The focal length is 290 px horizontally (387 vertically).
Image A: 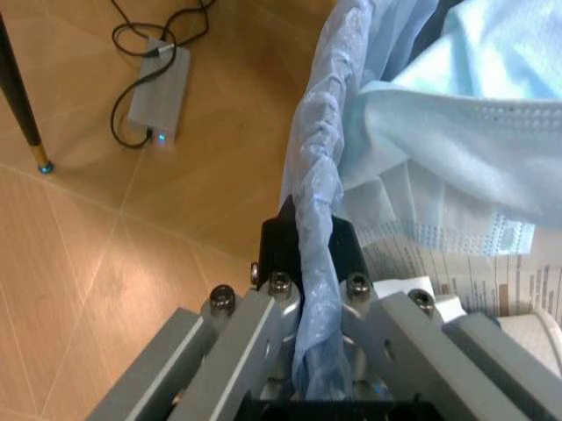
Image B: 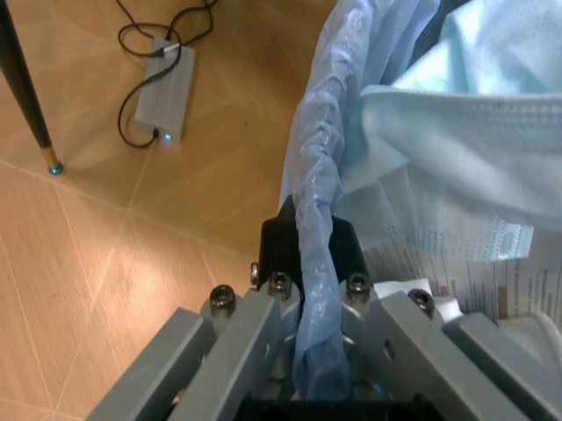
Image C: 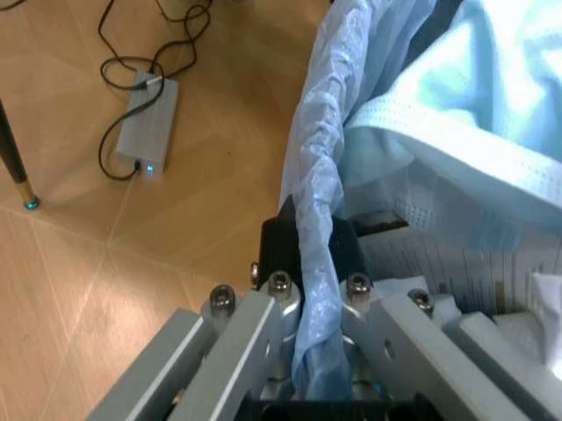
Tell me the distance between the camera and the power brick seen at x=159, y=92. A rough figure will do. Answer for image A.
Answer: 35 inches
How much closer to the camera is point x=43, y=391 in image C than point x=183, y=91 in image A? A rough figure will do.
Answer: 10 inches
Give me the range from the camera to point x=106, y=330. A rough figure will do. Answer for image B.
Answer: 29 inches
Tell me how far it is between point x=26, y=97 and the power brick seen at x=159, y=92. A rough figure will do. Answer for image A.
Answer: 14 inches
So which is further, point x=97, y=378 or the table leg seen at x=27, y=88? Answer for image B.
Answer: point x=97, y=378
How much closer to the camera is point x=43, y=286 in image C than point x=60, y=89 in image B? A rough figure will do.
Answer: 5 inches
